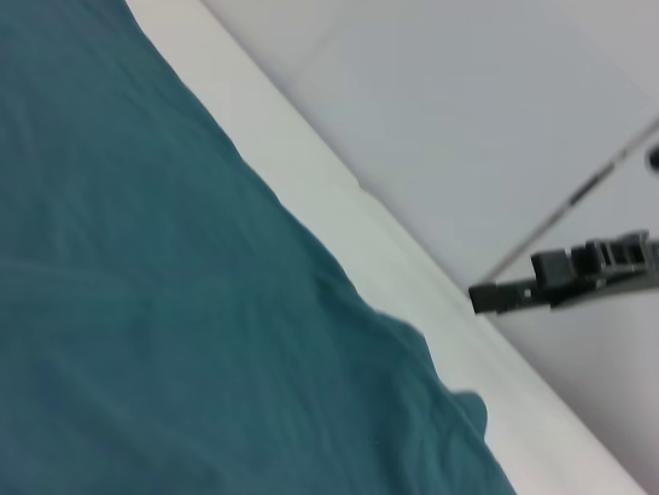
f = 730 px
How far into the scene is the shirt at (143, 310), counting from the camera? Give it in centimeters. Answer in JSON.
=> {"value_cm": 37.4}
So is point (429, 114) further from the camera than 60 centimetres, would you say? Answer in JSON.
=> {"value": true}
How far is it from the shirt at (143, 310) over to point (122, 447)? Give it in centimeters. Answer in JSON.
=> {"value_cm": 9.1}
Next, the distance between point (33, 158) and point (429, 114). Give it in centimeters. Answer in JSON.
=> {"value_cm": 55.7}
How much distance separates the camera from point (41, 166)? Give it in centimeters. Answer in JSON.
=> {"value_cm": 41.5}
